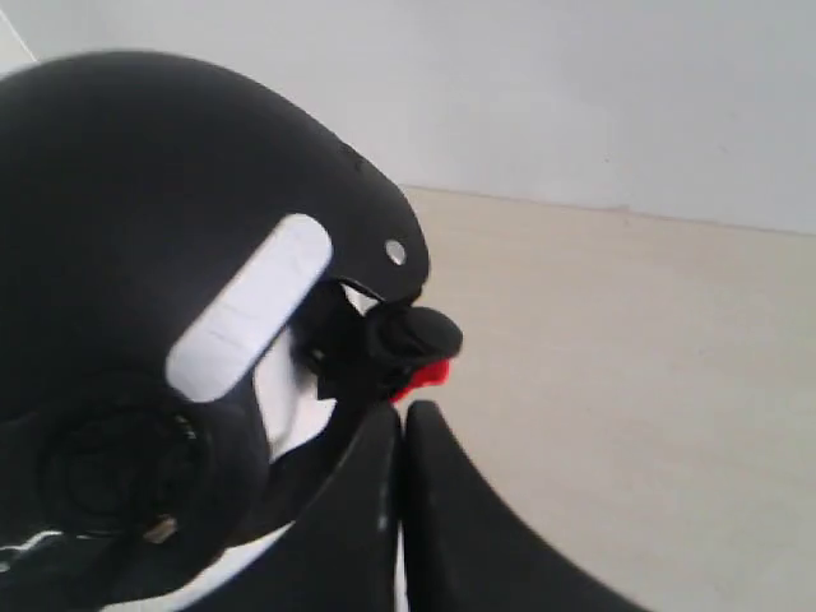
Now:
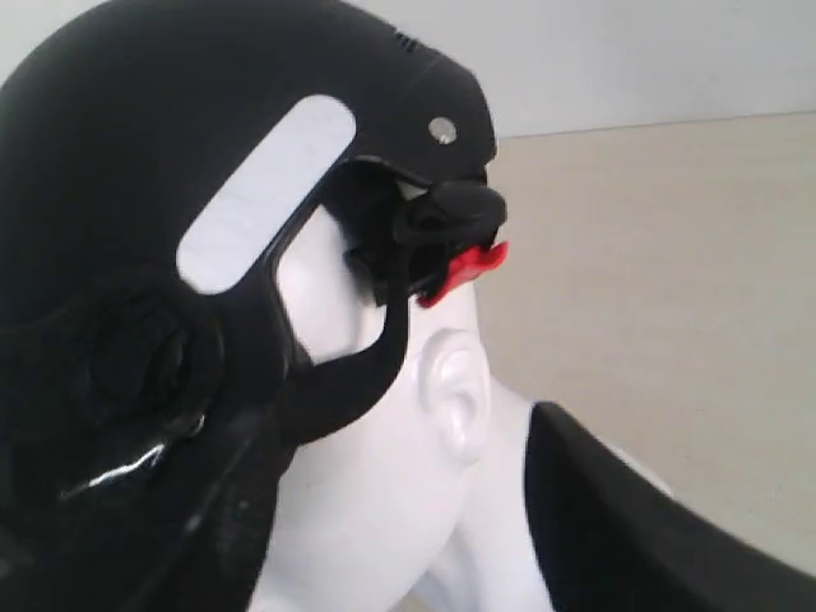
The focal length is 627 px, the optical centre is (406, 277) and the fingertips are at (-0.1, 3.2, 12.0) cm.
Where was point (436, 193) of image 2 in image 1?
[410, 321]
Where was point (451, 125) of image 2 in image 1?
[402, 248]
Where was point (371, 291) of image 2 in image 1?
[313, 383]
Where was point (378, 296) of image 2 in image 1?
[323, 390]
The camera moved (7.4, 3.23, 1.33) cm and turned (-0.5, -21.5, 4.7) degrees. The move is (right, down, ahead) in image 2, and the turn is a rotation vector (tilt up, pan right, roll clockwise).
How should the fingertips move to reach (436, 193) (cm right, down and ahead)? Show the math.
Match in image 1: (410, 321)
Lens distortion: small
With the camera's turn undone = (410, 321) rotated by (0.5, 21.5, -4.7) degrees = (661, 308)
Disparity in x = 661 - 436 = 225 px
Pixels from centre = 661 - 406 = 255 px
Depth = (focal length * move right - pixels from centre * move ahead) / disparity = (627 * 7.4 - 255 * 1.33) / 225 = (4639.8 - 339.15) / 225 = 4300.65 / 225 = 19.1 cm
Right of the camera = (x - centre x) * depth / focal length = (436 - 406) * 19.1 / 627 = 0.9 cm
Down from the camera = (y - centre y) * depth / focal length = (193 - 277) * 19.1 / 627 = -2.6 cm
From the fingertips = (right, down, depth) - fingertips = (0.9, -2.6, 19.1) - (-0.1, 3.2, 12.0) = (1.0, -5.8, 7.1) cm
If I closed now, would that point be between the fingertips? no
